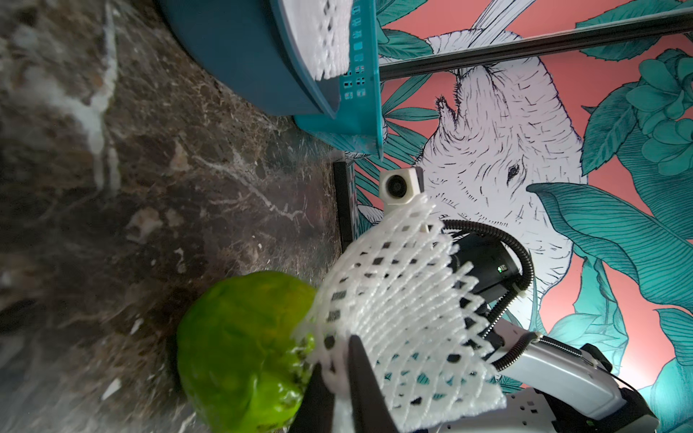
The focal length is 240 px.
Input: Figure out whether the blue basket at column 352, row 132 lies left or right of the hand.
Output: Right
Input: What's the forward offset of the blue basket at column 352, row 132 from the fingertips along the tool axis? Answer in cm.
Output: 22.3 centimeters
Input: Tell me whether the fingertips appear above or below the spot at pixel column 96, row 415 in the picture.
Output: Above
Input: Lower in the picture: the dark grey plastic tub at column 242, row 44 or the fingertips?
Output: The fingertips
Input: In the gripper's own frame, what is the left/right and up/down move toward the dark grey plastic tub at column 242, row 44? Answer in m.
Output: Left by 0.048 meters, then up by 0.102 meters
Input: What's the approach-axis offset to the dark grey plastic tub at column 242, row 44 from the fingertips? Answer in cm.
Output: 7.8 centimeters
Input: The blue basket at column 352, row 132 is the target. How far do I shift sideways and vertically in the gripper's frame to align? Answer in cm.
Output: Right by 1.4 centimeters, then up by 3.6 centimeters
